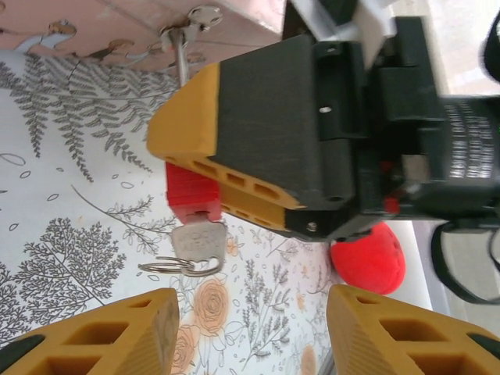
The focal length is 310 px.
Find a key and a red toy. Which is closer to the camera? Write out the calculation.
Key: pixel (198, 241), depth ≈ 12.5 cm
Red toy: pixel (370, 263), depth ≈ 42.1 cm
Depths: 12.5 < 42.1
Closer to the camera: key
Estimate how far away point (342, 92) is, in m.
0.110
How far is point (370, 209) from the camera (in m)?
0.103
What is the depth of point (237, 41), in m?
0.204
